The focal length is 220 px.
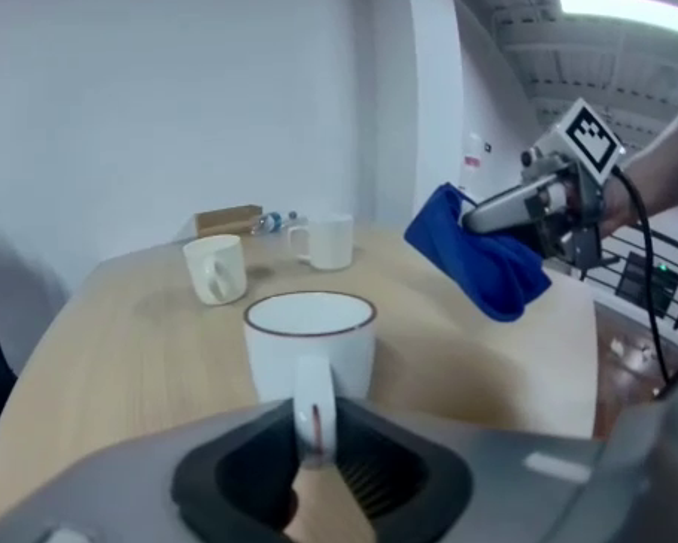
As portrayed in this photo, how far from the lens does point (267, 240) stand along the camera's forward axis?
640 millimetres

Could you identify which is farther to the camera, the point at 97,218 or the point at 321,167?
the point at 321,167

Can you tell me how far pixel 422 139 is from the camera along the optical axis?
3.297ft

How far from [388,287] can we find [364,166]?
95.3 centimetres

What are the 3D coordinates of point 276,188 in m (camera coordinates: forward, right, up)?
(0.891, -0.254, 0.351)

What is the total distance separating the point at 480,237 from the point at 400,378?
0.153 meters

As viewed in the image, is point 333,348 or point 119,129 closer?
point 333,348

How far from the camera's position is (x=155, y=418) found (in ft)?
0.431

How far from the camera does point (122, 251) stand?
58.2 cm

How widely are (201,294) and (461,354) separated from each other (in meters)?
0.358

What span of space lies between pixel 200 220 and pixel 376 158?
949 millimetres

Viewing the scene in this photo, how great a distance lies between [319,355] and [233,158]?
884 millimetres

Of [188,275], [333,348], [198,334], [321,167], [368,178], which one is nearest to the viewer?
[333,348]

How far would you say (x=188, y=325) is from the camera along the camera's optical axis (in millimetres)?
257

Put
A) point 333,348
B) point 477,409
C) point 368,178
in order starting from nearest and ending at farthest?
point 333,348 → point 477,409 → point 368,178

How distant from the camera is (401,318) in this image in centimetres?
29.4

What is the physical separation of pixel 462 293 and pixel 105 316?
0.613 meters

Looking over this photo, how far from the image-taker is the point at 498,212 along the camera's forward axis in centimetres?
18.6

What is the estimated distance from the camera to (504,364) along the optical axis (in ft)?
0.701

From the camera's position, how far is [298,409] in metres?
0.087

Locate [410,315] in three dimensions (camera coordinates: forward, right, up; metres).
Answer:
(0.301, 0.098, -0.059)

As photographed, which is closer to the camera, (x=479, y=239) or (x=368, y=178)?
(x=479, y=239)

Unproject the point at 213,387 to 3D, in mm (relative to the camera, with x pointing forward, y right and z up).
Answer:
(175, -117, -110)
